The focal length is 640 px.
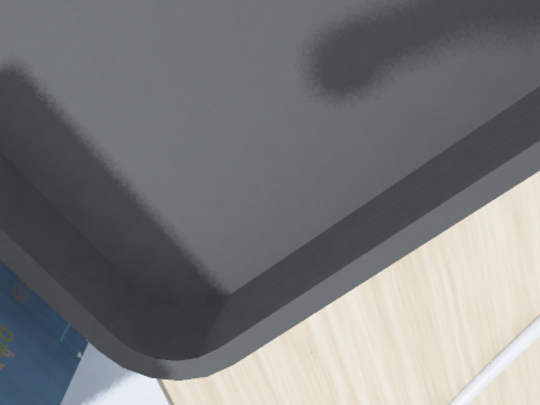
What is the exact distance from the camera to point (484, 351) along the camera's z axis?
0.788 feet

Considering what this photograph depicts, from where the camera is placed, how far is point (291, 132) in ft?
0.664

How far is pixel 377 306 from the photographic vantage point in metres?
0.233

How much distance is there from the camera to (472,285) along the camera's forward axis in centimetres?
22.9

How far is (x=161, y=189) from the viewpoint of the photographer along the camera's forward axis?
0.211m

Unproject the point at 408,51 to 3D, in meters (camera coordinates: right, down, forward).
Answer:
(0.041, -0.045, 0.192)

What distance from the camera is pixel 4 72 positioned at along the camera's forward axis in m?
0.196

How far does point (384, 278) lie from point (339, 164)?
0.049 m

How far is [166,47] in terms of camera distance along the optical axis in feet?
0.632

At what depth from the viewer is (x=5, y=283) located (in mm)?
218

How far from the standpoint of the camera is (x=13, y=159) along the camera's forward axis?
207 mm

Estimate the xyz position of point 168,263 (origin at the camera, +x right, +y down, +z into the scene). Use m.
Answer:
(-0.035, 0.021, 0.221)

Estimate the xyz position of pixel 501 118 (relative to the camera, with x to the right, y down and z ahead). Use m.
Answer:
(0.071, -0.026, 0.196)
